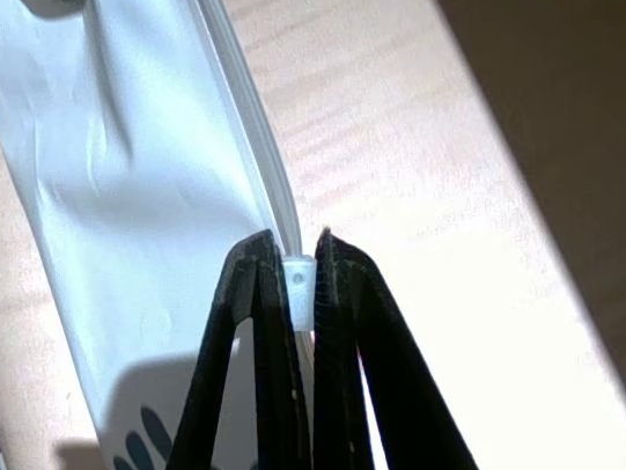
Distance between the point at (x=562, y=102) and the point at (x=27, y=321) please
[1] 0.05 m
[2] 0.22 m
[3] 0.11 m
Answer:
[2]
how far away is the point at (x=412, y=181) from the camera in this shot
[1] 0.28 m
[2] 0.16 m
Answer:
[1]
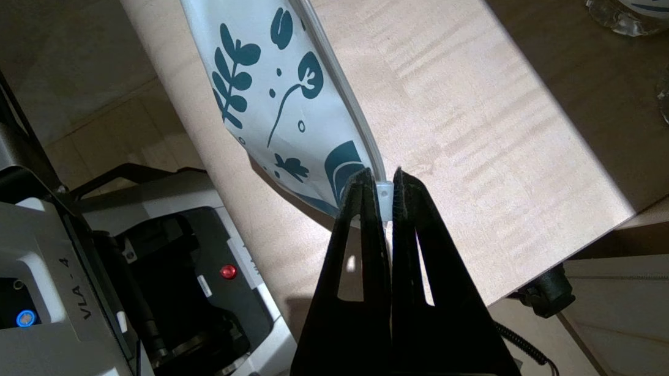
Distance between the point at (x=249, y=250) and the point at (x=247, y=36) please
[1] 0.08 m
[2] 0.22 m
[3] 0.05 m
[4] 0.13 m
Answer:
[4]
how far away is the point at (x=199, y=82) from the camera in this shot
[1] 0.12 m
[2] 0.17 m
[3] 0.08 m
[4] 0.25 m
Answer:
[4]
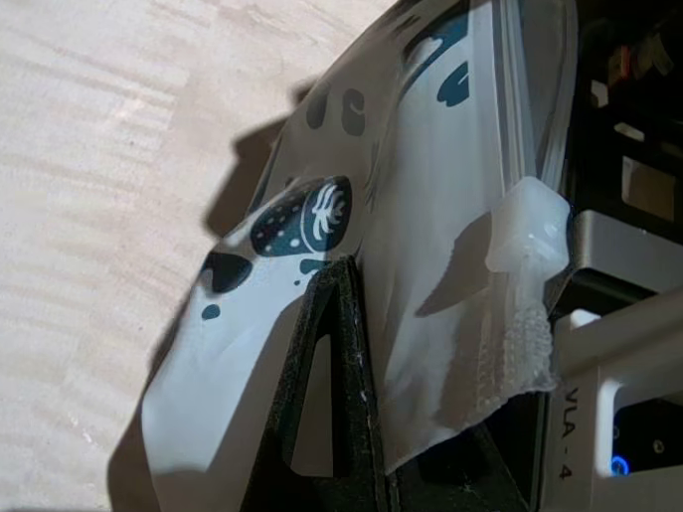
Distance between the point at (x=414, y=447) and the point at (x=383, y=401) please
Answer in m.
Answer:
0.01 m
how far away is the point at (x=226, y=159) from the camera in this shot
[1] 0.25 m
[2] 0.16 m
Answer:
[1]
